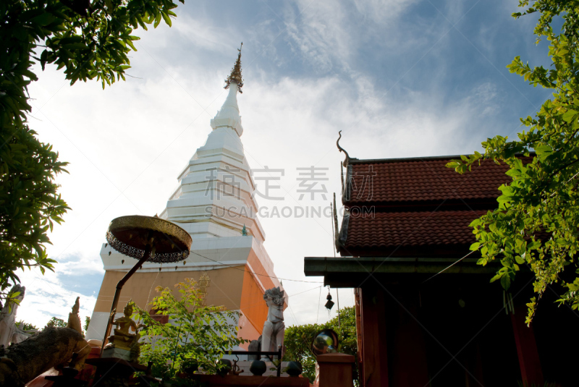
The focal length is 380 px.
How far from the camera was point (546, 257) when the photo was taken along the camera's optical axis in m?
4.89

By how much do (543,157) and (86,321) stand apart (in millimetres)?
17950

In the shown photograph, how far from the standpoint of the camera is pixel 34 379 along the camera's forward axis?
5258 millimetres

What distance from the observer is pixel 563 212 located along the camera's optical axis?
11.3ft

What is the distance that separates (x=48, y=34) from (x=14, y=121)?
2.65ft

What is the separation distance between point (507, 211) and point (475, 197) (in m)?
3.59

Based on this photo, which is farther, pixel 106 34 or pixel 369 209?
pixel 369 209

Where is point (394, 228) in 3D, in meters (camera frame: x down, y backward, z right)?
(0.56, -6.05, 1.65)

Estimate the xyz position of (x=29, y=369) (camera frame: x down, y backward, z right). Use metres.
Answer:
(2.23, -4.85, -3.30)

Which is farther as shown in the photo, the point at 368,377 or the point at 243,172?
the point at 243,172

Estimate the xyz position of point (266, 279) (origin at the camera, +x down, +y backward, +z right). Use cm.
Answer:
(343, -1523, -91)

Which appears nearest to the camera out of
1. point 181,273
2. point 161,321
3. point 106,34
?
point 106,34

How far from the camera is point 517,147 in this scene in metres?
3.19

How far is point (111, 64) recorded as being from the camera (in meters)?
3.34

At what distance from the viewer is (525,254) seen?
3.34 meters

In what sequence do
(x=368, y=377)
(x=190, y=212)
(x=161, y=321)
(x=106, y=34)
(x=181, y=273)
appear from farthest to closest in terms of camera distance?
(x=190, y=212) → (x=181, y=273) → (x=161, y=321) → (x=368, y=377) → (x=106, y=34)

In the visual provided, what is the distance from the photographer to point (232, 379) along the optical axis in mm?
5090

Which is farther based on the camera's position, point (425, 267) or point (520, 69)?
point (425, 267)

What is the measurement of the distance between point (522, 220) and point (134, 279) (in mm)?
13662

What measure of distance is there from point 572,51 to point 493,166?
4.75 meters

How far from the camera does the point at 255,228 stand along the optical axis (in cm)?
1822

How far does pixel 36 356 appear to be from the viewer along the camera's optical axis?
4957mm

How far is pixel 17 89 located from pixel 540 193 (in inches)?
150
